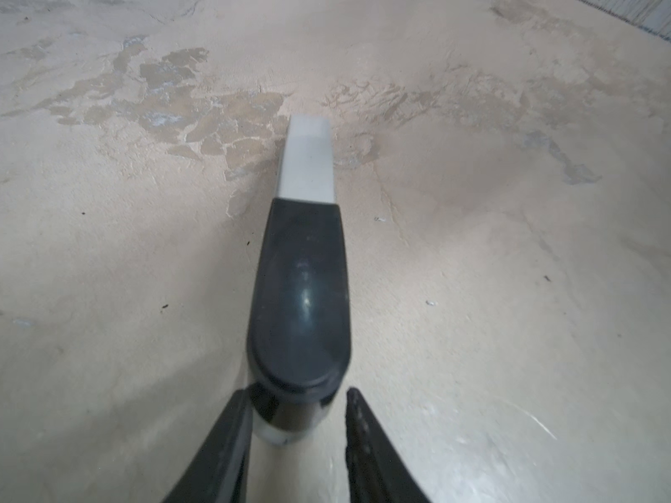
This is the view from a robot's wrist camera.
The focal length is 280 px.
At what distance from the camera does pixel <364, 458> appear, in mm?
70

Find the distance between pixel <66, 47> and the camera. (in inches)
8

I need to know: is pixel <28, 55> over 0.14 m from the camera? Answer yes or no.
yes

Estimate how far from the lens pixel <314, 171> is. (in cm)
12

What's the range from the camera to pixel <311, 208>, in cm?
10

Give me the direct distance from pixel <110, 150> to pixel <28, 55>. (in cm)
13

